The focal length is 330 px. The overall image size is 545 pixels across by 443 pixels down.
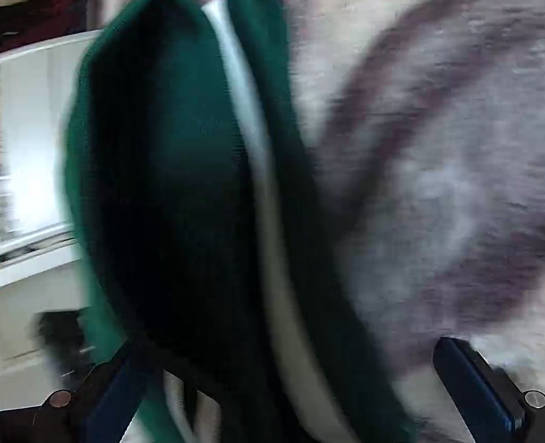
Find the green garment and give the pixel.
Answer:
(161, 150)

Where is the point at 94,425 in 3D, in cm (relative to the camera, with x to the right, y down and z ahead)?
(-4.7, 5.1, 6.1)

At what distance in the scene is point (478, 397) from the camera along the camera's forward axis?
0.217ft

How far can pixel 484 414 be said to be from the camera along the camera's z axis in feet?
0.200

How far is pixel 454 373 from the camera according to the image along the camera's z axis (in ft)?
0.269

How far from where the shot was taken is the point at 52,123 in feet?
3.743

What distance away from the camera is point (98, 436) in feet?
0.201

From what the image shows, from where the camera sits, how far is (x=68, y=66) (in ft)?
3.727

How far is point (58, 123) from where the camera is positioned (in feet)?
3.794

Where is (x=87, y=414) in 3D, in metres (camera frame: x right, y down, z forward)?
(-0.048, 0.048, 0.061)

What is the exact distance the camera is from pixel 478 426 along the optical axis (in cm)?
6.3
